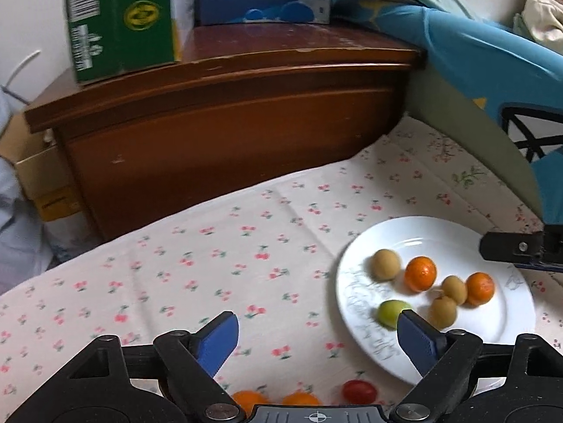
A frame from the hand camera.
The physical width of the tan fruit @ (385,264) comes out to 29 mm.
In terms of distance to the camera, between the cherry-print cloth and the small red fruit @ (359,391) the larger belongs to the cherry-print cloth.
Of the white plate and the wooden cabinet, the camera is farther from the wooden cabinet.
